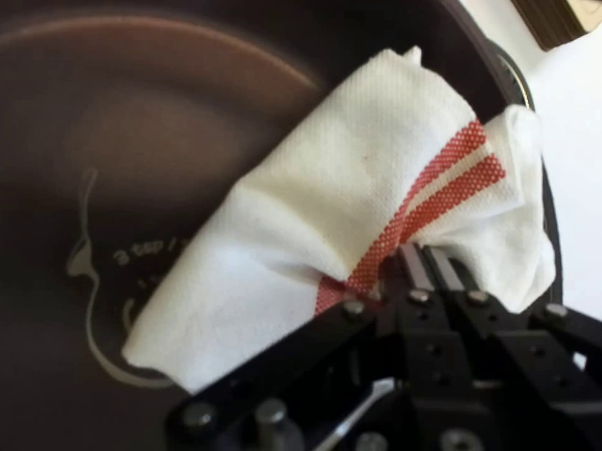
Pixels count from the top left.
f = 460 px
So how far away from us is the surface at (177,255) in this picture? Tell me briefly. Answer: Around 18.5 centimeters.
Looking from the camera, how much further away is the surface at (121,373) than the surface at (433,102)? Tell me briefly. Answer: The surface at (121,373) is 2.5 centimeters farther back.
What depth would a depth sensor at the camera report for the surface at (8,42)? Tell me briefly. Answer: 16.6 centimeters from the camera.
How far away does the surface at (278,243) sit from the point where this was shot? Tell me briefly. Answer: Maybe 15.7 centimeters.
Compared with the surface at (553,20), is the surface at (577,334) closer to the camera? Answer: Yes.
